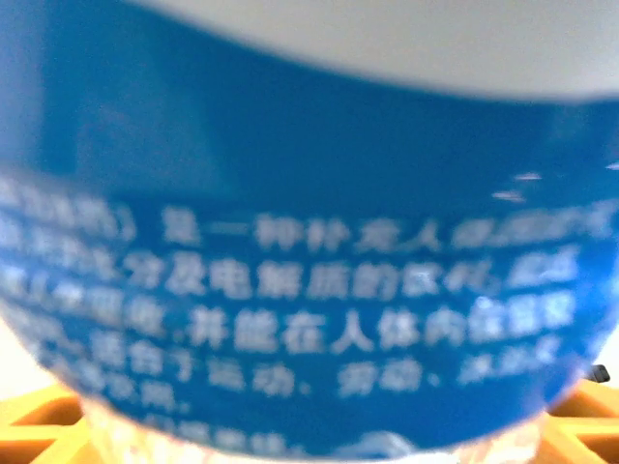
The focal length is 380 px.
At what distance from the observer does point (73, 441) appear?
0.057 metres

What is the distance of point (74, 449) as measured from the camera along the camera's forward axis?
0.055 meters

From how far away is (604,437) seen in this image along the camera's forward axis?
57 millimetres

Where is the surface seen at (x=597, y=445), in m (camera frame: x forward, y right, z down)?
(0.058, 0.045, 0.033)

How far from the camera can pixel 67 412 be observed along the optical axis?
0.235 ft

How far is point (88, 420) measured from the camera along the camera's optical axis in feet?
0.210

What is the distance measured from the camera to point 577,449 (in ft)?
0.174

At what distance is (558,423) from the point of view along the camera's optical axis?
0.059 metres

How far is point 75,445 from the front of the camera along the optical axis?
5.6cm

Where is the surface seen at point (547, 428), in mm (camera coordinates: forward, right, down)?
(57, 37, 31)

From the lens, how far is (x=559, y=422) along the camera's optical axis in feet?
0.193
